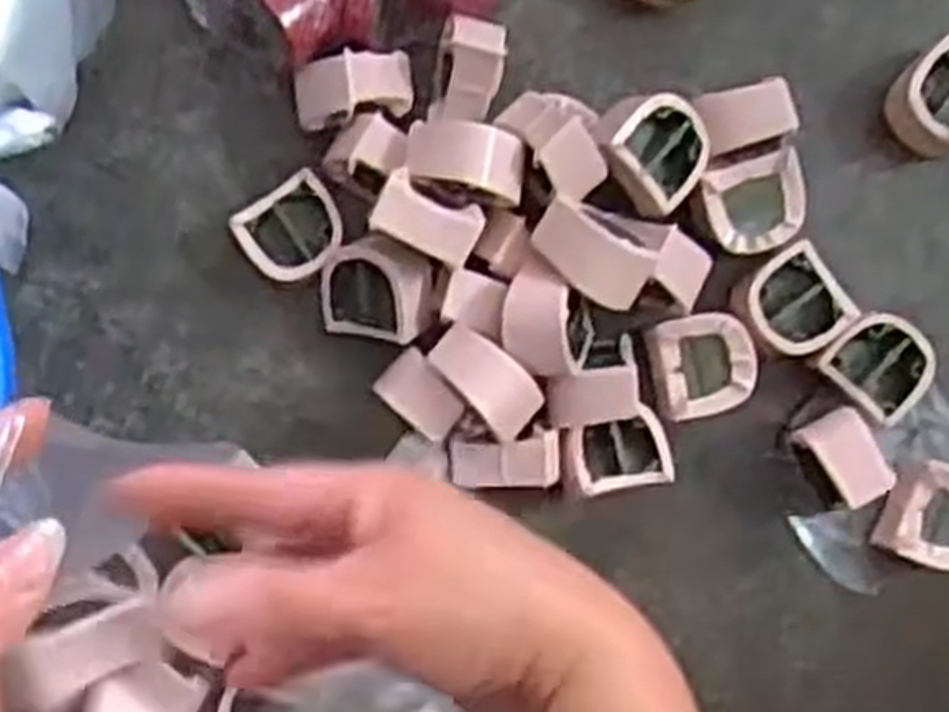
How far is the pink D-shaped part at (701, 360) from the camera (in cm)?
58.5
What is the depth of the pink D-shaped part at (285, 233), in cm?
58.2
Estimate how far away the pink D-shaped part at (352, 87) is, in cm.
56.9
